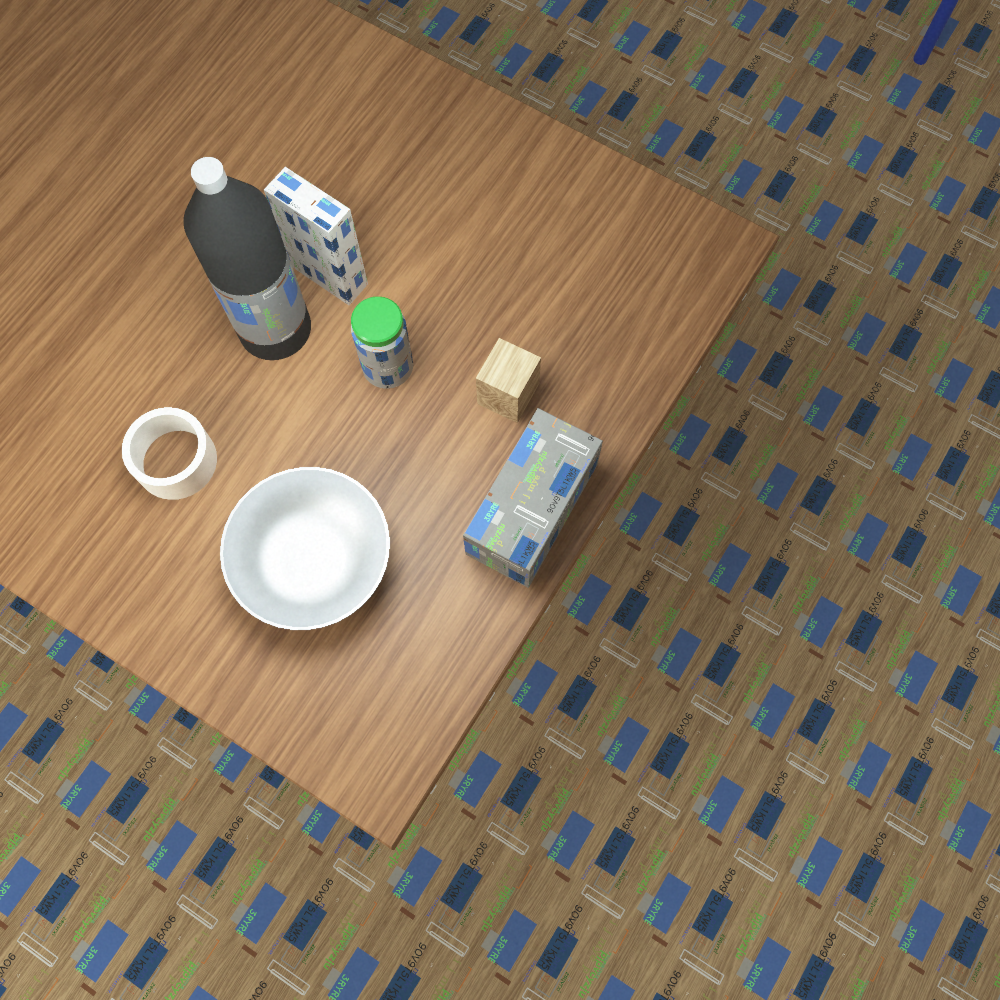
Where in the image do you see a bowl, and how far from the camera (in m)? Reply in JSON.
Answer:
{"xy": [304, 548], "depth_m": 1.215}

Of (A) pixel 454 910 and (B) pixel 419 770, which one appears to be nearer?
(B) pixel 419 770

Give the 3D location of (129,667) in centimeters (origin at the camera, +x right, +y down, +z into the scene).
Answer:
(-40.1, 18.1, 117.8)

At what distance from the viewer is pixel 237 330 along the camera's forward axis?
48.97 inches

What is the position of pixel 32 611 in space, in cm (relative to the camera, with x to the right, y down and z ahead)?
(-81.2, 19.4, 189.2)

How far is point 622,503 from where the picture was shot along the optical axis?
76.70 inches

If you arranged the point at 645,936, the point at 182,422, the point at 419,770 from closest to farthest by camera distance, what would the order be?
the point at 419,770 → the point at 182,422 → the point at 645,936

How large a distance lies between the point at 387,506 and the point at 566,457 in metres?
0.22

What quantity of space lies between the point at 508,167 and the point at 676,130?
3.116 ft

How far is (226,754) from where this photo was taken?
181.3 cm

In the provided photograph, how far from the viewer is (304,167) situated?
4.522ft

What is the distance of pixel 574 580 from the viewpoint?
74.95 inches

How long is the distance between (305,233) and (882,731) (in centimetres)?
125.2

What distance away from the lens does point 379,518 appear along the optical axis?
1186 millimetres

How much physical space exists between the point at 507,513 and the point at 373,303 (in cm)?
27.1

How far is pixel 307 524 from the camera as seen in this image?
122.3 centimetres

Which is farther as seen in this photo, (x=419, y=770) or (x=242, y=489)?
(x=242, y=489)

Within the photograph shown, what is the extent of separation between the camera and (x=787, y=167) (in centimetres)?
217.0
